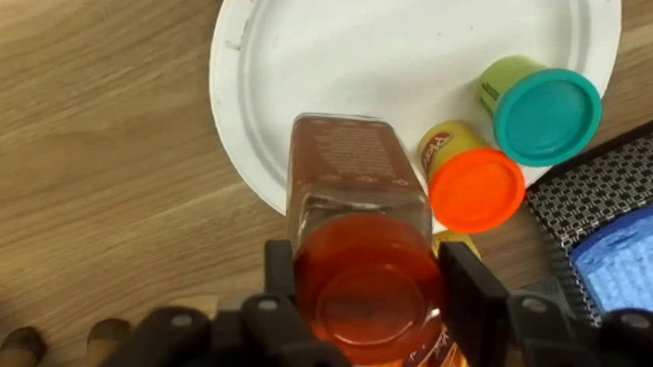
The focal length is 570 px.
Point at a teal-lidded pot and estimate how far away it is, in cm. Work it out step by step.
Pixel: (542, 101)
Endpoints: (479, 97), (594, 131)
Apparent size = √((594 - 479)² + (131 - 97)²) = 120 px
Real size ≈ 6.0 cm
Depth = focal length · real size / apparent size = 570 · 6.0 / 120 = 28.5 cm
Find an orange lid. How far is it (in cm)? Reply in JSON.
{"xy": [476, 189], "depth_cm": 30.8}
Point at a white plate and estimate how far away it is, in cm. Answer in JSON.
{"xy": [380, 5], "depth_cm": 30.3}
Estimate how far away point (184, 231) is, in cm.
38.3
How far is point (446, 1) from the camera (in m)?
0.303
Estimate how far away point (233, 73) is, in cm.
30.2
